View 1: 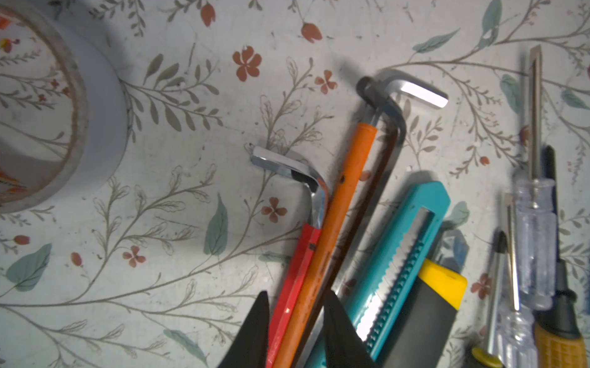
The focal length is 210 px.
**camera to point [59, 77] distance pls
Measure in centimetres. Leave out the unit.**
11.5

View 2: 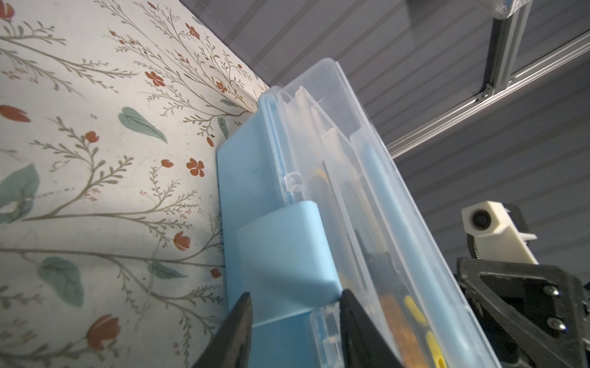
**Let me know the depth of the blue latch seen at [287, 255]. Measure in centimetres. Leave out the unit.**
10.7

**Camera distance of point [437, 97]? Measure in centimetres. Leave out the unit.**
59.7

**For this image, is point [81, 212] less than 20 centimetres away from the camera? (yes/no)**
yes

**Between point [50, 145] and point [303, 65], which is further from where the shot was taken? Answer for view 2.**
point [303, 65]

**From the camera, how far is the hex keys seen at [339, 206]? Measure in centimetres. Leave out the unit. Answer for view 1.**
11.8

